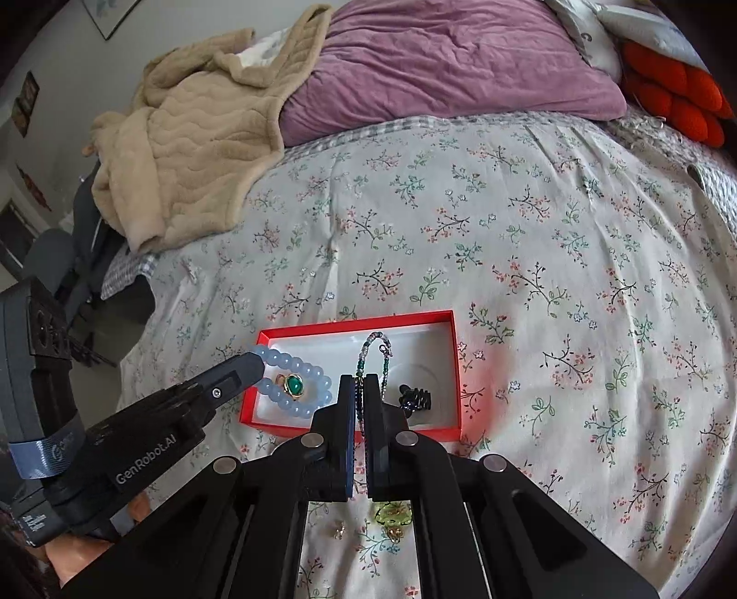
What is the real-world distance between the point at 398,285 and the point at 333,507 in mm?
235

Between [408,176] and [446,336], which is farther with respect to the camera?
[408,176]

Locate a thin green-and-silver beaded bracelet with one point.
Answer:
(375, 354)

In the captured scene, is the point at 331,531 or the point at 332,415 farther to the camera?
the point at 331,531

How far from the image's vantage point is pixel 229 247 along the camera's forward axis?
46.1 centimetres

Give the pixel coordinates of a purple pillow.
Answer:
(452,65)

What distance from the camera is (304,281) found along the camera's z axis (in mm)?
352

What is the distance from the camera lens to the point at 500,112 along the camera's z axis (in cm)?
40.8

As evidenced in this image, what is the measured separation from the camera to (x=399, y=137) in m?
0.405

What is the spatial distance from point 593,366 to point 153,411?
30.9 cm

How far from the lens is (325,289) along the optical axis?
33.3 centimetres

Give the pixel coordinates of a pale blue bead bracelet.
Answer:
[297, 363]

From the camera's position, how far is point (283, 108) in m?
0.516

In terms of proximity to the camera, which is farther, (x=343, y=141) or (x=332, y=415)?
(x=343, y=141)

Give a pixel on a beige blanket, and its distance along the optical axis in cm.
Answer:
[193,152], 55.3 cm

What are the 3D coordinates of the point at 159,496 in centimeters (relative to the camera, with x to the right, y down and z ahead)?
(-28.3, 26.0, 25.8)

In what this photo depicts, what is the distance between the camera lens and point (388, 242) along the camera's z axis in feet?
1.135

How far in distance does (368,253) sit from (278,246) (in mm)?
161

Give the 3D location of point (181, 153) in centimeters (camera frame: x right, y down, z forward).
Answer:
(-48.9, -43.2, 57.0)

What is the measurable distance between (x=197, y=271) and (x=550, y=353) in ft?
1.964

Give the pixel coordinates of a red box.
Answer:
(437, 435)

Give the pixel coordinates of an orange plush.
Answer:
(677, 97)

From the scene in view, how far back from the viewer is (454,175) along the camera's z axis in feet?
1.095
